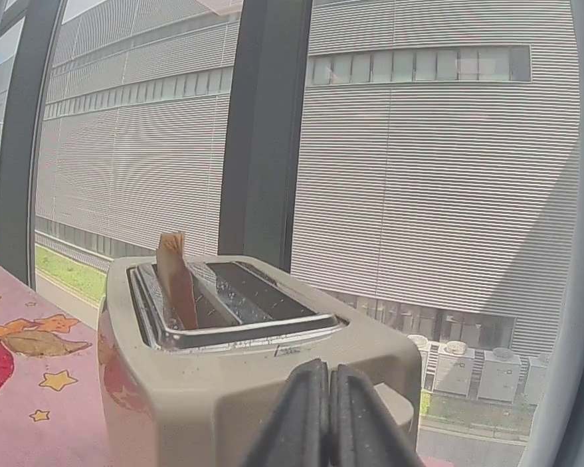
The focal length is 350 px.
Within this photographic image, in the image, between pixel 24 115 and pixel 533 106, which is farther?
pixel 24 115

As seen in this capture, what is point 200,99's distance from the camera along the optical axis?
823 millimetres

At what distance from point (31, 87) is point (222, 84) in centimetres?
121.7

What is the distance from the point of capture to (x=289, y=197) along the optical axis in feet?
2.269

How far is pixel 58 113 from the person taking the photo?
126.9cm

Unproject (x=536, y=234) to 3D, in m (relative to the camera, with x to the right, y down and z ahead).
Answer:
(0.381, 0.010, 0.464)

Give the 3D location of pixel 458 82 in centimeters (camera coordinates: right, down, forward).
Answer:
(28.0, -25.4, 50.5)

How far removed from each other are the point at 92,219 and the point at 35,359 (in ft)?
2.859

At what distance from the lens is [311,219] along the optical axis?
0.676 metres

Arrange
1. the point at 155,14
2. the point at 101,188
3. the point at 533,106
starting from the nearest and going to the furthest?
the point at 533,106, the point at 155,14, the point at 101,188

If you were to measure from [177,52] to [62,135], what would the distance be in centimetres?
73.1

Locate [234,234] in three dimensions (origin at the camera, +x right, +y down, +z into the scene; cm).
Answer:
(-10.9, 0.2, 65.3)

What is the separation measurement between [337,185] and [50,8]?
5.682 feet

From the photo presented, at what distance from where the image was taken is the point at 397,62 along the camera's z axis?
55.8 cm

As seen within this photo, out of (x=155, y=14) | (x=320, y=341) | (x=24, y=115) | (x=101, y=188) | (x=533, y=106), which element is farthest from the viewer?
(x=24, y=115)

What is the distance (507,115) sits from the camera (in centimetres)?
46.9

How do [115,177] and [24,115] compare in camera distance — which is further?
[24,115]

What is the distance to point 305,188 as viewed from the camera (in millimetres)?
678

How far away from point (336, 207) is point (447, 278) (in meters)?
0.240

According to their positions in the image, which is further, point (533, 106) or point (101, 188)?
point (101, 188)

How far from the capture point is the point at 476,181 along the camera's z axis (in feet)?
1.669

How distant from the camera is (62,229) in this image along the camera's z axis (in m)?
1.262

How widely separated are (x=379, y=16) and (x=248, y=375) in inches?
26.34
